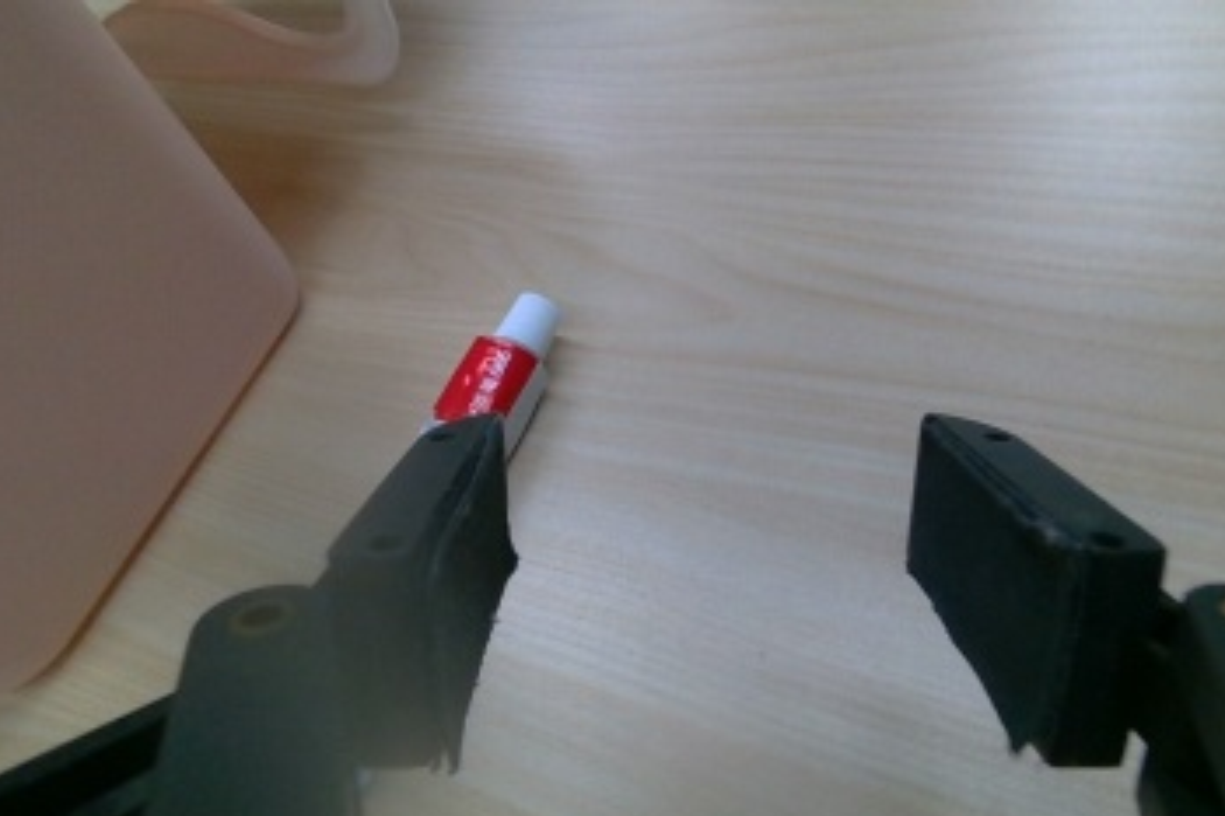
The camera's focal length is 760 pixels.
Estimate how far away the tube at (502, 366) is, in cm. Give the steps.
True span: about 2.1 cm
Opposite edges: (472, 351), (544, 387)
Span in the image = sqrt((544 - 472)^2 + (387 - 351)^2) = 80 px
Depth = focal length * true span / span in the image = 760 * 2.1 / 80 = 19.9 cm
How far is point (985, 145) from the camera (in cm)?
22.5
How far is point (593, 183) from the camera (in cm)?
25.1
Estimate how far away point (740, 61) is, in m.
0.27
